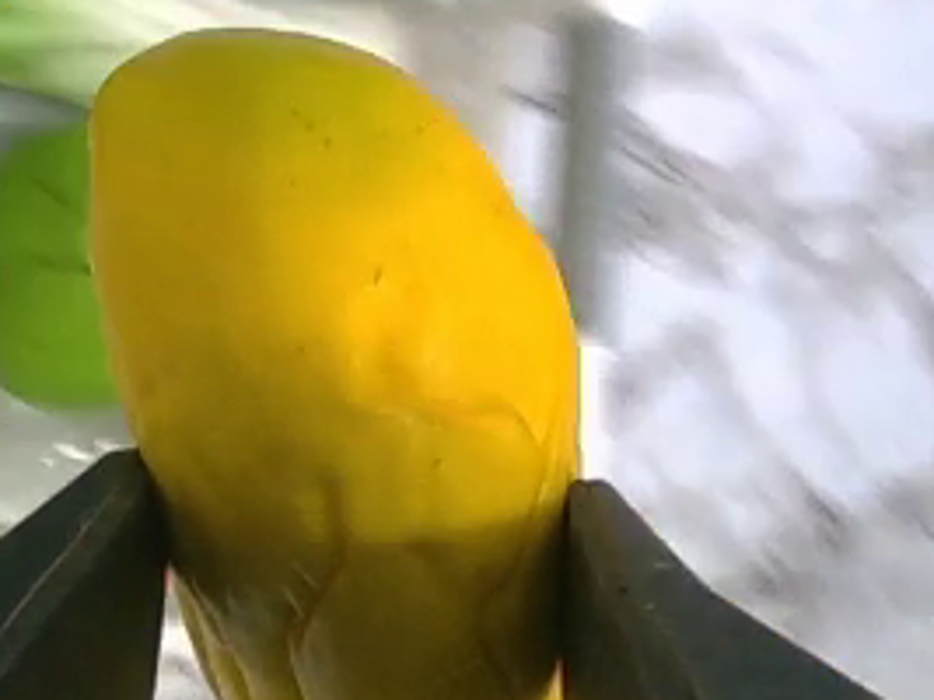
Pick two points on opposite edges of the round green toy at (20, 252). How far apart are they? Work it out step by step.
Actual size ≈ 5.5 cm
Opposite edges: (9, 152), (38, 403)
Size in pixels = √((38 − 9)² + (403 − 152)²) = 253 px
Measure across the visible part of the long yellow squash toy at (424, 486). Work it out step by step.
Actual size ≈ 4.2 cm
Opposite edges: (175, 559), (578, 442)
Size in pixels = √((578 − 175)² + (559 − 442)²) = 420 px
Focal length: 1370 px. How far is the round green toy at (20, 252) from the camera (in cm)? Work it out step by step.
Distance from the camera = focal length × actual size ÷ size in pixels = 1370 × 5.5 ÷ 253 = 29.8 cm
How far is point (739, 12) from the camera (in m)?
0.47
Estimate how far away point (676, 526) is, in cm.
48.5
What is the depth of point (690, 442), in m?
0.48
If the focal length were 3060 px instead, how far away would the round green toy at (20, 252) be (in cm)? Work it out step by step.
Distance from the camera = focal length × actual size ÷ size in pixels = 3060 × 5.5 ÷ 253 = 66.5 cm
